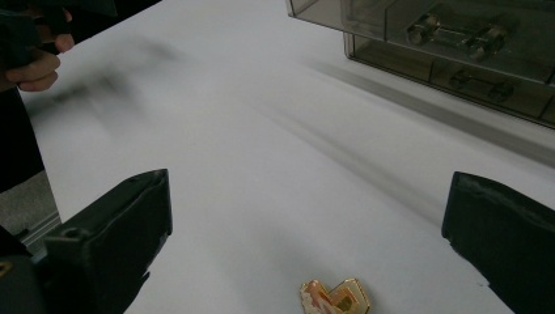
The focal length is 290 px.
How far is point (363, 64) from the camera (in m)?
0.257
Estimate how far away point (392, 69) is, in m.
0.242
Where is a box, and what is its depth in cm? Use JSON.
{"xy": [452, 46], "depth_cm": 11.5}
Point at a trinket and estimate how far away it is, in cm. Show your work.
Location: (335, 297)
Opposite edges: (301, 296), (367, 296)
Span in the image = 367 - 301 = 66 px
Physical span ≈ 3.2 cm
Distance from the camera = focal length × physical span / span in the image = 290 × 3.2 / 66 = 14.1 cm
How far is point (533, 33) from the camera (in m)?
0.100
